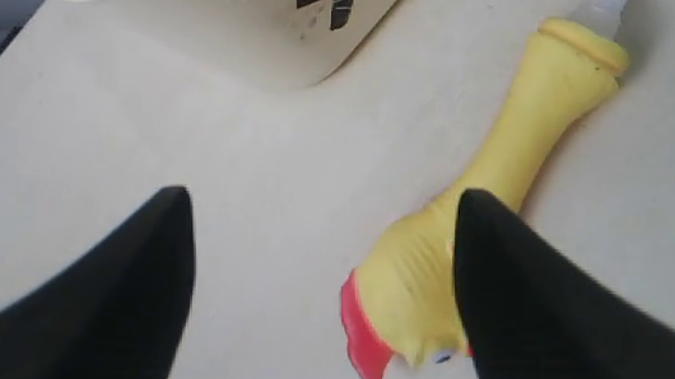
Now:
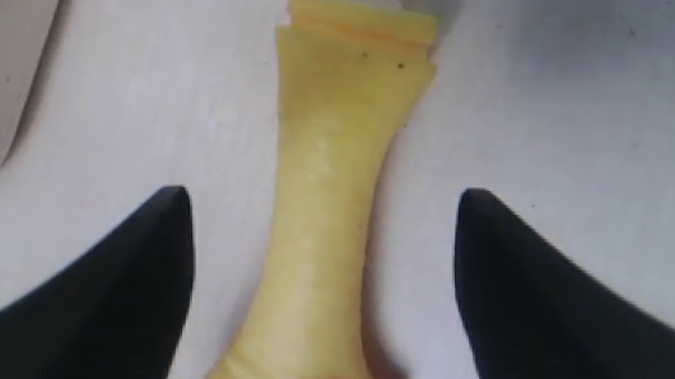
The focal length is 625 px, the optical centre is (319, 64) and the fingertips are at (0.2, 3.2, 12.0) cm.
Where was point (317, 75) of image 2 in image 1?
[545, 59]
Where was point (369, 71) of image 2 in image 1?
[577, 65]
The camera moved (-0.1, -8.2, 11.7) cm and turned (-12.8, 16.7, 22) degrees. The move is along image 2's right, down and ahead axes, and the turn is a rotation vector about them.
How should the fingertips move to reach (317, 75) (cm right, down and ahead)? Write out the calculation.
Same point in image 1: (545, 59)
Lens distortion: small
Without the rotation = (545, 59) rotated by (12.8, -16.7, -22) degrees = (318, -126)
Shift in y = -126 - 75 = -201 px
Pixels from centre = -126 - 64 = -190 px
Depth = (focal length * move down - pixels from centre * move ahead) / shift = (625 * (-8.2) - (-190) * 11.7) / (-201) = (-5125 - (-2223)) / (-201) = -2902 / (-201) = 14.4 cm
Right of the camera = (x - centre x) * depth / focal length = (317 - 319) * 14.4 / 625 = 0.0 cm
Down from the camera = (y - centre y) * depth / focal length = (75 - 64) * 14.4 / 625 = 0.3 cm
Offset = (right, down, depth) - fingertips = (0.0, 0.3, 14.4) - (0.2, 3.2, 12.0) = (-0.2, -2.9, 2.4) cm
If I closed now, would that point be between the fingertips? no
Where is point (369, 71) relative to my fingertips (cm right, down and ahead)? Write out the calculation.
Same point in image 1: (577, 65)
Lens distortion: small
Without the rotation = (577, 65) rotated by (12.8, -16.7, -22) degrees = (347, -131)
Shift in y = -131 - 71 = -202 px
Pixels from centre = -131 - 64 = -195 px
Depth = (focal length * move down - pixels from centre * move ahead) / shift = (625 * (-8.2) - (-195) * 11.7) / (-202) = (-5125 - (-2281.5)) / (-202) = -2843.5 / (-202) = 14.1 cm
Right of the camera = (x - centre x) * depth / focal length = (369 - 319) * 14.1 / 625 = 1.1 cm
Down from the camera = (y - centre y) * depth / focal length = (71 - 64) * 14.1 / 625 = 0.2 cm
Offset = (right, down, depth) - fingertips = (1.1, 0.2, 14.1) - (0.2, 3.2, 12.0) = (0.9, -3.0, 2.1) cm
If I closed now, would that point be between the fingertips? no
